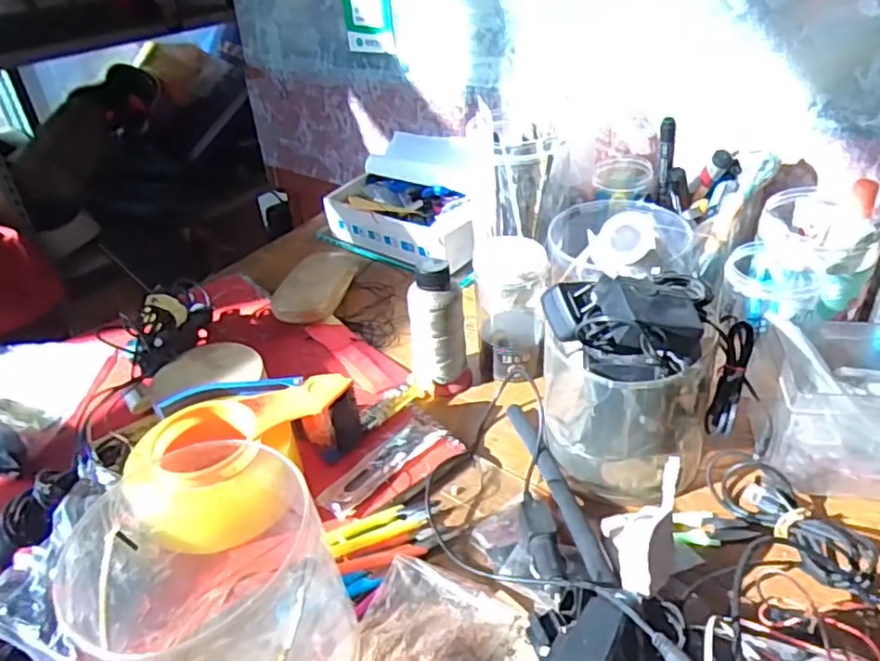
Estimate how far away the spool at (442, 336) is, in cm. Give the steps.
Edge pixels: (429, 259), (444, 396)
Physical size ≈ 12.2 cm
Size in pixels = √((444 - 429)² + (396 - 259)²) = 138 px
Focal length ≈ 650 px
Distance = focal length × physical size / size in pixels = 650 × 12.2 / 138 = 57.5 cm
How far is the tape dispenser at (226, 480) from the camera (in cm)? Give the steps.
Edge pixels: (140, 439), (350, 390)
Physical size ≈ 16.8 cm
Size in pixels = √((350 - 140)² + (439 - 390)²) = 216 px
Distance = focal length × physical size / size in pixels = 650 × 16.8 / 216 = 50.6 cm
